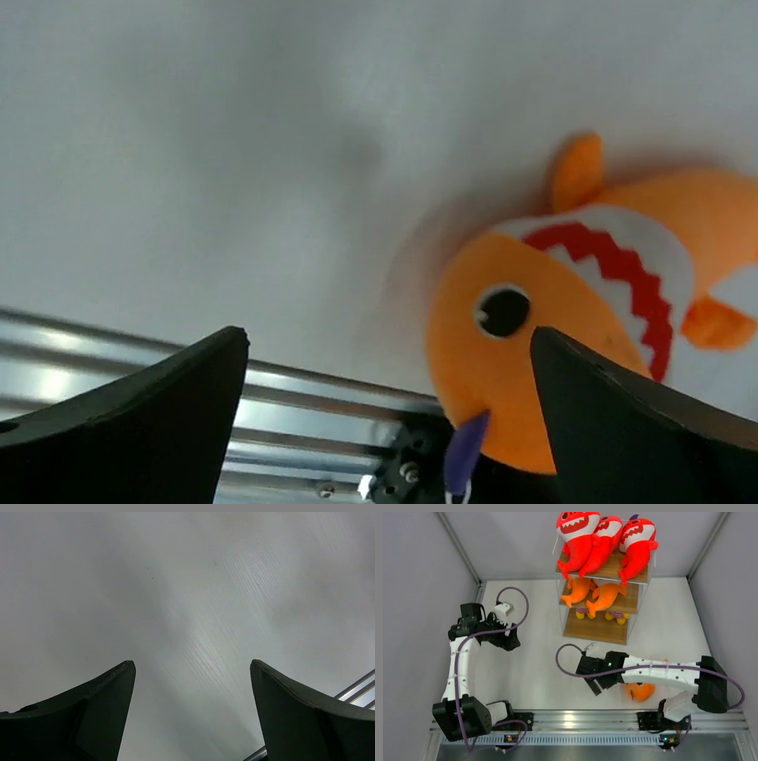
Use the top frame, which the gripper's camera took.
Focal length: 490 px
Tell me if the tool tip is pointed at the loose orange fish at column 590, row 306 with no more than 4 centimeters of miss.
no

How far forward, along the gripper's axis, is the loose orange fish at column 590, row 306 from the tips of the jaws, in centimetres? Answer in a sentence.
Depth-wise, along the approach, the loose orange fish at column 590, row 306 lies in front of the fingers by 3.7 centimeters.

